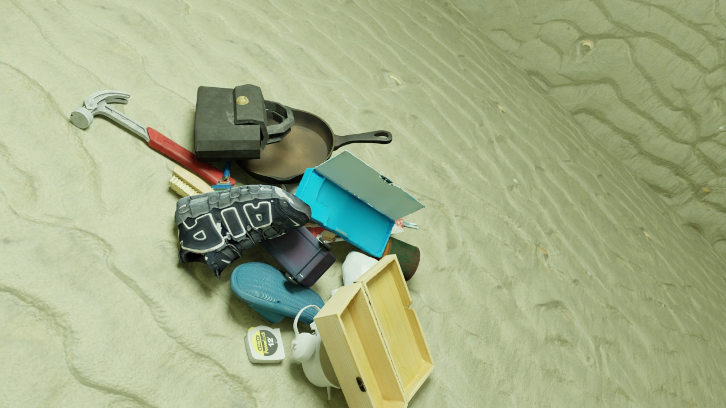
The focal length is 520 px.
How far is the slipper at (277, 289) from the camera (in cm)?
94.3
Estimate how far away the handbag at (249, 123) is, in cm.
107.9
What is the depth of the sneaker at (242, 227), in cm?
89.5
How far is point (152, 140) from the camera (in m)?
1.018
